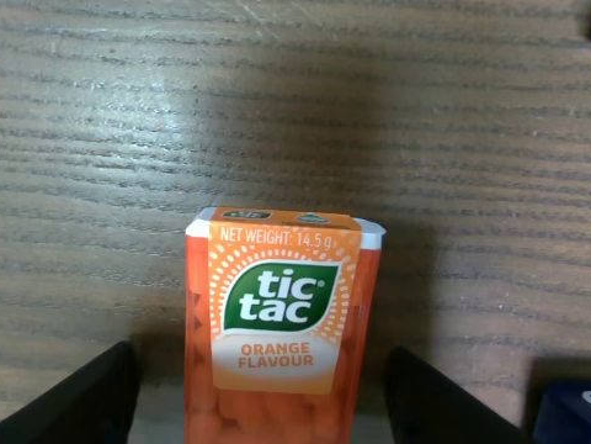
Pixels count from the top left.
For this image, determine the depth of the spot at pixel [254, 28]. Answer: It's about 0.081 metres away.
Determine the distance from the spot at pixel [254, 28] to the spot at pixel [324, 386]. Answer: Approximately 0.073 metres.
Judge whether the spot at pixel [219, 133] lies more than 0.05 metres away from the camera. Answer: Yes
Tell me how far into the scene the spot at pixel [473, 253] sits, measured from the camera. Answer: The camera is 0.097 metres from the spot at pixel [473, 253].
